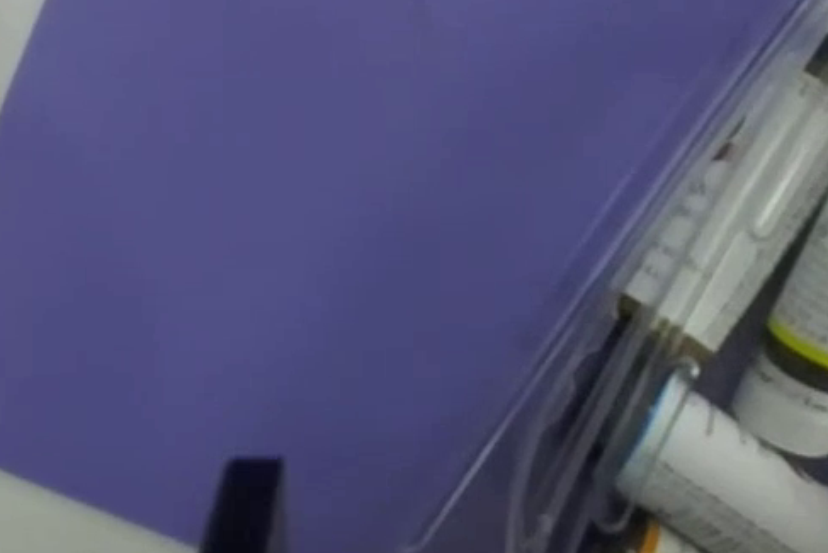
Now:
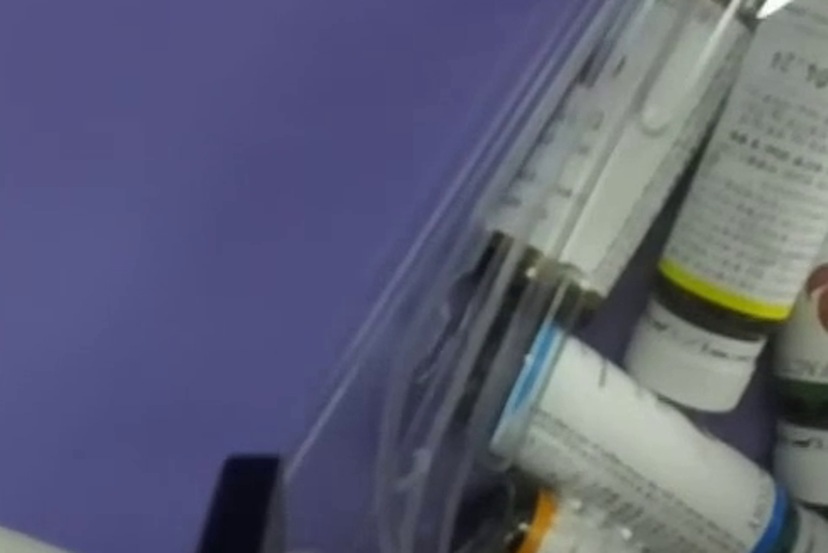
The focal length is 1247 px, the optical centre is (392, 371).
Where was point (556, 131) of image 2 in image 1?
[690, 205]
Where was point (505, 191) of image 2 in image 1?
[643, 255]
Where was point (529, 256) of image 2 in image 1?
[656, 317]
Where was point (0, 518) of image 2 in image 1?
[175, 524]
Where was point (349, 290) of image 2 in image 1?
[483, 332]
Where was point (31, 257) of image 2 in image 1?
[205, 302]
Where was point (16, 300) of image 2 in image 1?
[192, 338]
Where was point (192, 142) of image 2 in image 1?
[348, 200]
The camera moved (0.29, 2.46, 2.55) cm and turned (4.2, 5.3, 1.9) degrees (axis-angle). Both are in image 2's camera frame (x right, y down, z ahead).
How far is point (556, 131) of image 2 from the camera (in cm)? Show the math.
Same point in image 1: (690, 205)
Lens distortion: small
With the camera's turn undone = (690, 205) rotated by (-4.2, -5.3, -1.9) degrees = (565, 292)
Shift in y = 292 - 131 = 161 px
Pixels from centre = 292 - 371 = -79 px
Depth = (focal length × move down - pixels from centre × move ahead) / shift = (1247 × 2.46 - (-79) × 2.55) / 161 = (3067.62 - (-201.45)) / 161 = 3269.07 / 161 = 20.3 cm
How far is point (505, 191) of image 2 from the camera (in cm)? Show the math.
Same point in image 1: (643, 255)
Lens distortion: small
With the camera's turn undone = (643, 255) rotated by (-4.2, -5.3, -1.9) degrees = (522, 342)
Shift in y = 342 - 191 = 151 px
Pixels from centre = 342 - 371 = -29 px
Depth = (focal length × move down - pixels from centre × move ahead) / shift = (1247 × 2.46 - (-29) × 2.55) / 151 = (3067.62 - (-73.95)) / 151 = 3141.57 / 151 = 20.8 cm
